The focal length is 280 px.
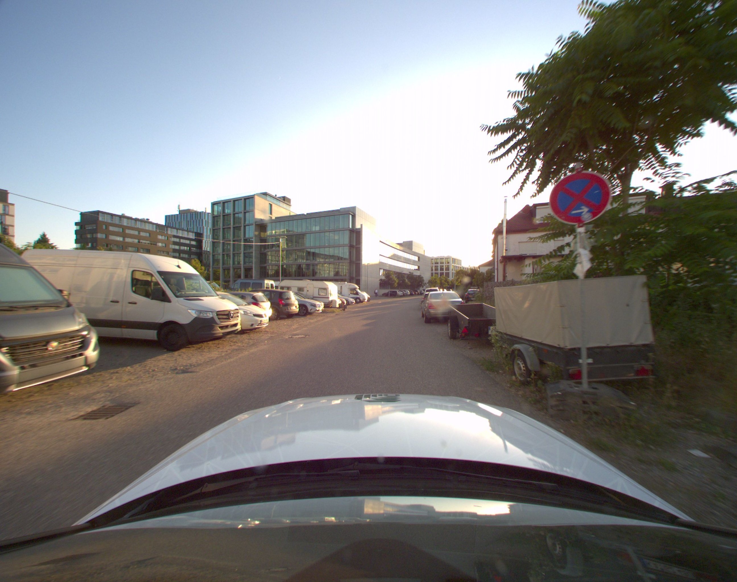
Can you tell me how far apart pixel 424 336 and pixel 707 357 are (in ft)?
19.8

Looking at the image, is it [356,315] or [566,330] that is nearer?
[566,330]

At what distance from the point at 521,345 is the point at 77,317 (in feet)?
24.1

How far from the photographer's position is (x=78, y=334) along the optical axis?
4.48 meters

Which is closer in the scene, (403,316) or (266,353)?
(266,353)

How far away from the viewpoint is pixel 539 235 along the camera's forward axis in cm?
400

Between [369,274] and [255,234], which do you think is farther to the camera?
[255,234]

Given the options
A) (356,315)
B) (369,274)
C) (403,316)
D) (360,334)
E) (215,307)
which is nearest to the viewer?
(215,307)

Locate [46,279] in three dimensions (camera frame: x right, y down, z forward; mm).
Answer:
(-5861, -169, 4945)

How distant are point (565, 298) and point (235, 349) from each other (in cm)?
769

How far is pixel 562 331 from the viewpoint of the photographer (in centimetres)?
368

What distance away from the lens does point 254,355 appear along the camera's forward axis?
22.4 ft

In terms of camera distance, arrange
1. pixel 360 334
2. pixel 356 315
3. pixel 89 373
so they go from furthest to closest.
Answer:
pixel 356 315 > pixel 360 334 > pixel 89 373

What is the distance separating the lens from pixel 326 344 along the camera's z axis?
8.14 m

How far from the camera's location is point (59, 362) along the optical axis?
4.16 meters

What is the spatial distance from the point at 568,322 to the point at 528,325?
0.77 meters

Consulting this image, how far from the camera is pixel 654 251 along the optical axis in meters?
4.20

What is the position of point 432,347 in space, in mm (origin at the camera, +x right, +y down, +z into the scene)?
(1574, 1552, 7435)

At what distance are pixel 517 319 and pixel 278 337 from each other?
24.8 feet

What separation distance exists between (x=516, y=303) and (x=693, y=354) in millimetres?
2629

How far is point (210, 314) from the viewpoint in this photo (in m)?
7.55

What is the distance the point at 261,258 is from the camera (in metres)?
71.6

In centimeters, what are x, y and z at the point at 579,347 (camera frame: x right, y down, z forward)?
(265, 74, 356)
